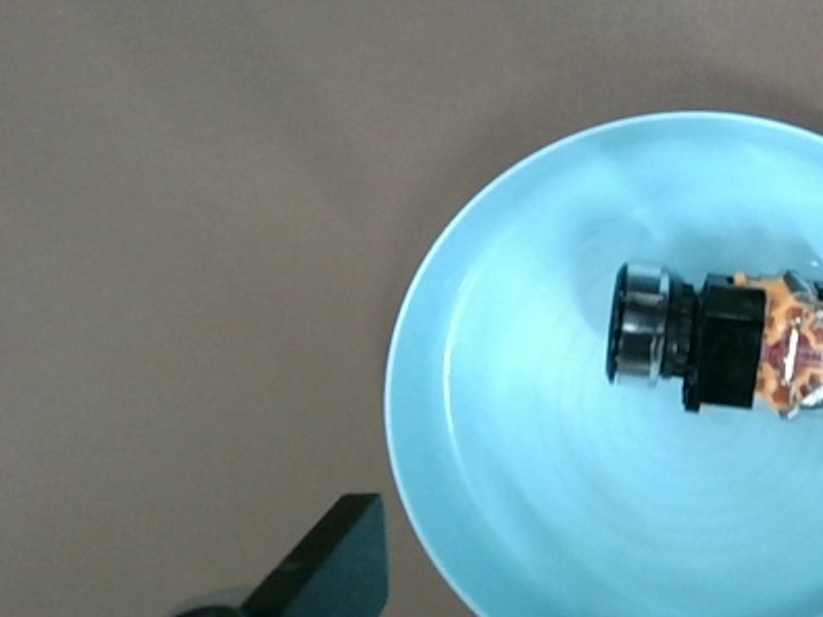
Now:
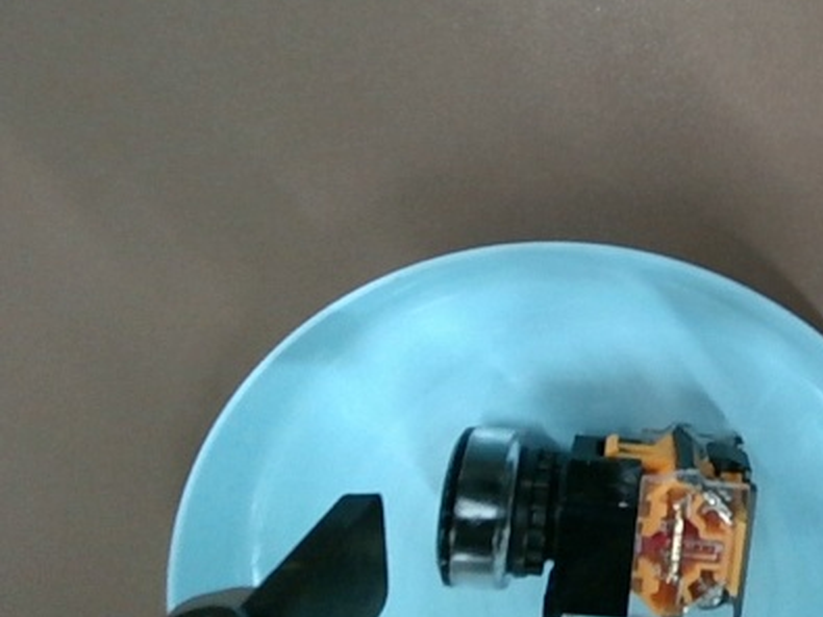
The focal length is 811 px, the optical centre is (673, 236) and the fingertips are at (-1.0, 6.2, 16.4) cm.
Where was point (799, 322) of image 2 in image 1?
out of view
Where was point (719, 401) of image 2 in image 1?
[821, 250]
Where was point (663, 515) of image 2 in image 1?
[783, 329]
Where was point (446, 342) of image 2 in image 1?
[601, 196]
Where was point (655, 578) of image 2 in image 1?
[774, 379]
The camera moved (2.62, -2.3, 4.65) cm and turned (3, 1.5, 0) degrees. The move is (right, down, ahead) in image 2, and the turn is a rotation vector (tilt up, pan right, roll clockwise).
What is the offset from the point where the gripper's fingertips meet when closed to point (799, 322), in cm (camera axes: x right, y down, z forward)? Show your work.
Same point in image 1: out of view, so can't triangulate
Depth ≈ 17.8 cm
Right of the camera = (x − centre x) × depth ÷ focal length = (799 − 673) × 17.8 ÷ 811 = 2.8 cm
Down from the camera = (y − centre y) × depth ÷ focal length = (322 − 236) × 17.8 ÷ 811 = 1.9 cm
From the fingertips = (right, down, depth) − fingertips = (2.8, 1.9, 17.8) − (-1.0, 6.2, 16.4) = (3.8, -4.3, 1.4) cm
If I closed now, would that point be between the fingertips? no
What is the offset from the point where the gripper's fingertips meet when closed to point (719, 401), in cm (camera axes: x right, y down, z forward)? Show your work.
Same point in image 1: (821, 250)
Lens distortion: small
Without the rotation = (821, 250) rotated by (-3, -1.5, 0) degrees = (799, 292)
Shift in y = 292 − 401 = -109 px
Pixels from centre = 292 − 236 = 56 px
Depth = (focal length × move down − pixels from centre × move ahead) ÷ shift = (811 × (-2.3) − 56 × 4.65) ÷ (-109) = (-1865.3 − 260.4) ÷ (-109) = -2125.7 ÷ (-109) = 19.5 cm
Right of the camera = (x − centre x) × depth ÷ focal length = (719 − 673) × 19.5 ÷ 811 = 1.1 cm
Down from the camera = (y − centre y) × depth ÷ focal length = (401 − 236) × 19.5 ÷ 811 = 4.0 cm
From the fingertips = (right, down, depth) − fingertips = (1.1, 4.0, 19.5) − (-1.0, 6.2, 16.4) = (2.1, -2.2, 3.1) cm
If I closed now, would that point be between the fingertips? no
